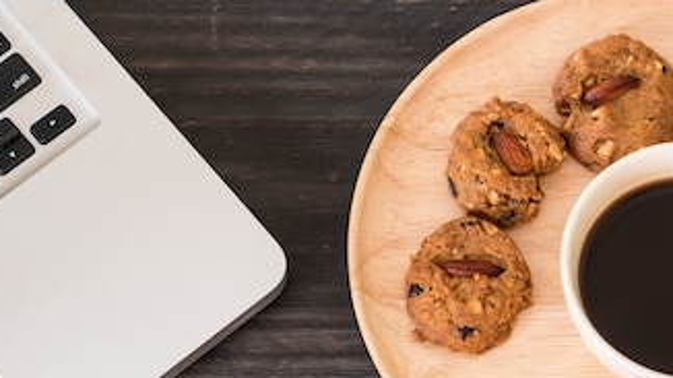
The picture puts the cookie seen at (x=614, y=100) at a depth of 73.1 cm.
